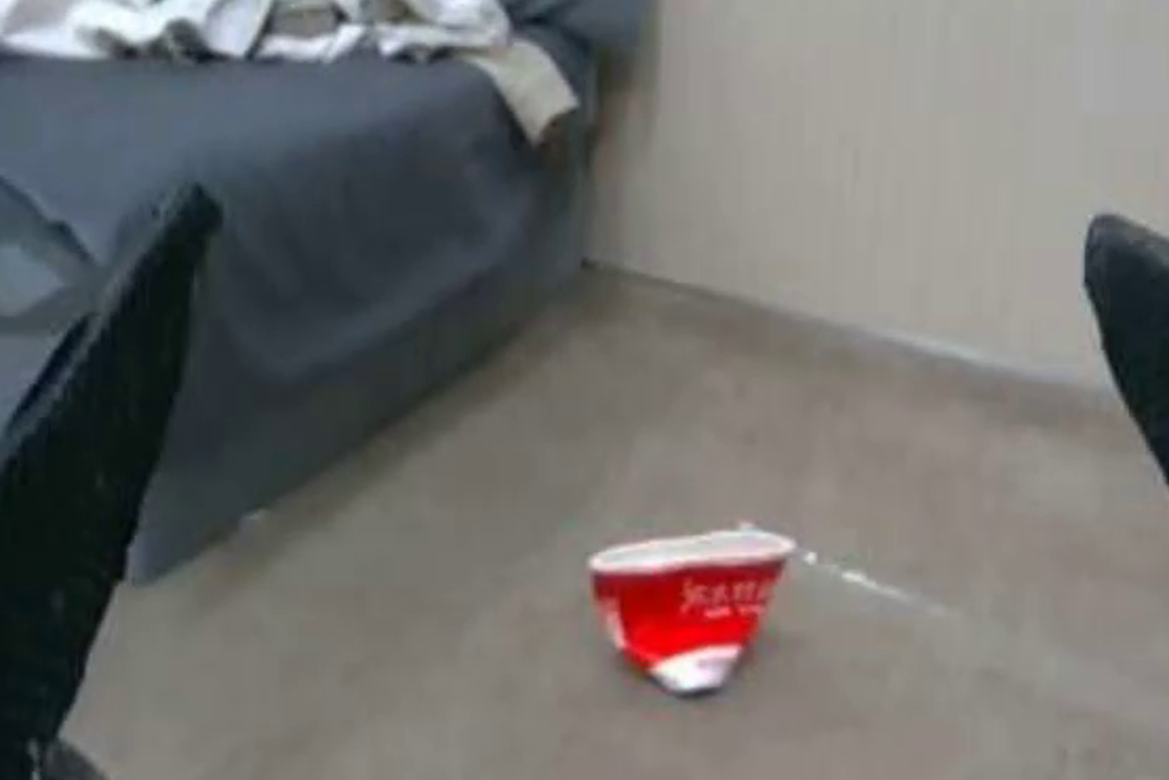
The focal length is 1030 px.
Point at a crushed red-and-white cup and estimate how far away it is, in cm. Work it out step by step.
Location: (681, 599)
Edge pixels: (606, 627), (767, 604)
Size in the image = √((767 − 606)² + (627 − 604)²) = 163 px
Real size ≈ 12.2 cm
Distance from the camera = focal length × real size / size in the image = 1030 × 12.2 / 163 = 77.1 cm
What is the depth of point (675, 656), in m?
0.770
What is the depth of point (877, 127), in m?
1.210
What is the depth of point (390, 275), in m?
1.005
